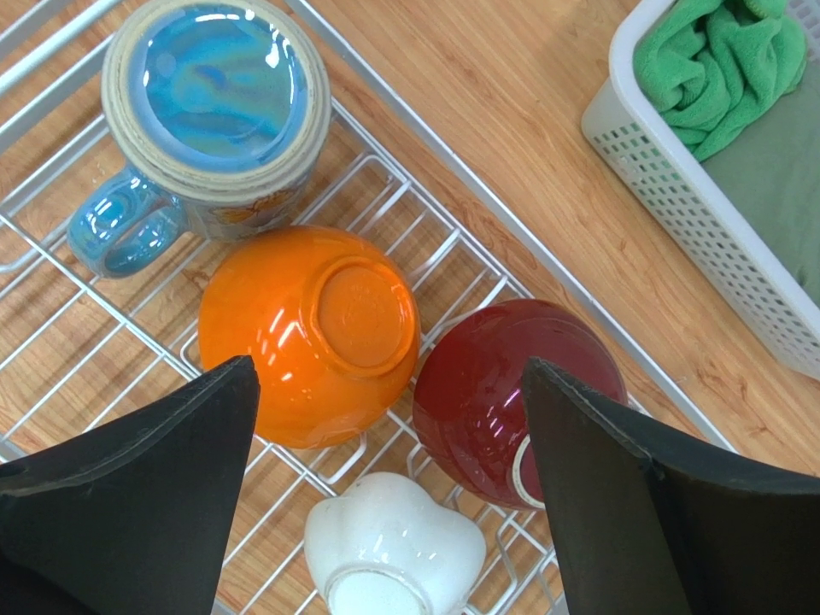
right or left: to end up in the horizontal centre of the frame, which way does the light-blue mug move? Return JSON.
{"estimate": "right"}
Which way must the dark red bowl near x=495, y=392 move to reach the light-blue mug, left or right? Return JSON.
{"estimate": "left"}
When the light-blue mug is moved to the upturned orange bowl near x=303, y=328, is the motion up or down in the image? Return JSON.
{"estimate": "down"}
On which side of the gripper does the upturned orange bowl near x=303, y=328 appear in the picture, right or left? Return JSON.
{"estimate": "left"}
